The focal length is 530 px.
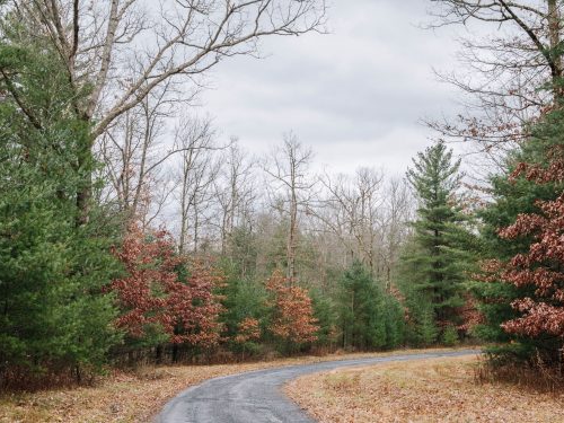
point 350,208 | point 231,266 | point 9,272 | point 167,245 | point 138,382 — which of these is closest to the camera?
point 9,272

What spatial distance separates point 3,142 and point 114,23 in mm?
7185

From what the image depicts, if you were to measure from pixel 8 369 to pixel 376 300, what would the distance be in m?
30.0

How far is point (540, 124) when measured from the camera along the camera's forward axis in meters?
12.4

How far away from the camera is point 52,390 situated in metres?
13.8

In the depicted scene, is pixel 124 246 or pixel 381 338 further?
pixel 381 338

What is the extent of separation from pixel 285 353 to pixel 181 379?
15.4m

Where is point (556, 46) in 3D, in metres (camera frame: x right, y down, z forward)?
(5.38, -3.22, 10.06)

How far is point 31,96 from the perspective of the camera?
578 inches

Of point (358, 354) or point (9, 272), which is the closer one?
point (9, 272)

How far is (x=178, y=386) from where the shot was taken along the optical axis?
18.1 meters

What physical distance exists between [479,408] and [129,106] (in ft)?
45.4

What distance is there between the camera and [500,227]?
1609cm

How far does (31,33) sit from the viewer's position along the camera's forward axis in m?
16.2

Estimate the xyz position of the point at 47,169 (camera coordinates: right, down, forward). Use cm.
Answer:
(-580, -104, 1341)

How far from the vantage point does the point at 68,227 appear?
1247 centimetres

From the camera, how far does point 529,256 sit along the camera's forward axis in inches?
499

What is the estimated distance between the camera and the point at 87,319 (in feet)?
44.5

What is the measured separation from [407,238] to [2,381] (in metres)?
38.9

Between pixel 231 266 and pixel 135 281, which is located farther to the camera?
pixel 231 266

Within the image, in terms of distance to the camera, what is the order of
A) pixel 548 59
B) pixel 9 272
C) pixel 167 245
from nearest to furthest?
pixel 9 272 → pixel 548 59 → pixel 167 245

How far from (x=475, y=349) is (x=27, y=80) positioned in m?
32.8

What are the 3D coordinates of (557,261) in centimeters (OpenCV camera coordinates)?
(721, 130, 1344)
